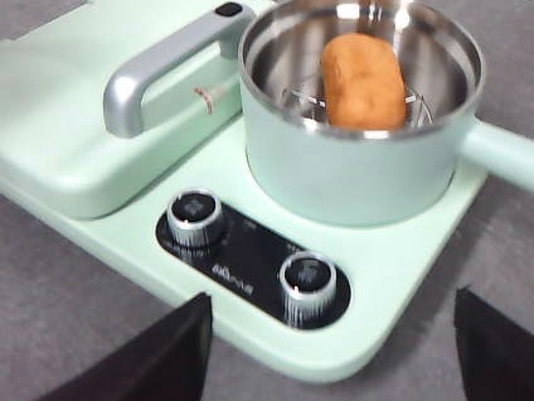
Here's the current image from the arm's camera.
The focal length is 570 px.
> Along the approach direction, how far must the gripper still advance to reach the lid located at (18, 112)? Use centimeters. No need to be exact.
26cm
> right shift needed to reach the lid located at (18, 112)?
No
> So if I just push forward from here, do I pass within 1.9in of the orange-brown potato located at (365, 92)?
Yes
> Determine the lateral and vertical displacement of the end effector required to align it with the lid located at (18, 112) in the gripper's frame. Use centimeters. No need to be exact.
Left 21cm and down 3cm
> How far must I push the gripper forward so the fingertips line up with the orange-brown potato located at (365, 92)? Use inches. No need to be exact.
9in
